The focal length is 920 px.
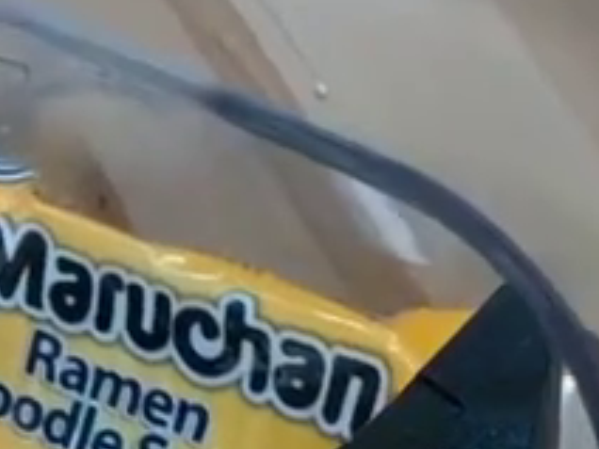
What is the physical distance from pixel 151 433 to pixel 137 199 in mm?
58

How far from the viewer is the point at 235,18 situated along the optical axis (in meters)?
0.196

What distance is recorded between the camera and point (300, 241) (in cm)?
19.2

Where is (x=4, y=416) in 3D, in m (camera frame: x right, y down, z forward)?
(-0.049, 0.033, 0.178)

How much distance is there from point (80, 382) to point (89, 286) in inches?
0.65

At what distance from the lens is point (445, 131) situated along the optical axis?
17.8 centimetres

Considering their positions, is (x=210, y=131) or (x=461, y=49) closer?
(x=461, y=49)

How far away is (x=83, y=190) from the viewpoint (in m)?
0.213

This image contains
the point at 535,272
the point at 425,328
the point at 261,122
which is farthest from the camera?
the point at 261,122

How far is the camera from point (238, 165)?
7.76 inches

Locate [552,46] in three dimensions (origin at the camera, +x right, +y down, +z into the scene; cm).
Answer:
(4.7, -3.4, 16.7)

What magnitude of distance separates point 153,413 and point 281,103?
0.213 feet

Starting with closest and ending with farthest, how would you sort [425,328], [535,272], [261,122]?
[425,328]
[535,272]
[261,122]

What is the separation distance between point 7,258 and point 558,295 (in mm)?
99

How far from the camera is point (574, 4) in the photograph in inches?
6.49

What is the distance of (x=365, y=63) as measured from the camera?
184 mm

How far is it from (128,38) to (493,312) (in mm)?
138

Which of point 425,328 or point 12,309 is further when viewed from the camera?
point 12,309

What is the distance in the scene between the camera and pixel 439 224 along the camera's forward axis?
179 millimetres

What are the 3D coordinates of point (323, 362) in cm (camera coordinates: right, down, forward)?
(0.5, 2.2, 15.3)

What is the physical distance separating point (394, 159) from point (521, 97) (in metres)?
0.028

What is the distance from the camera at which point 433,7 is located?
0.581ft
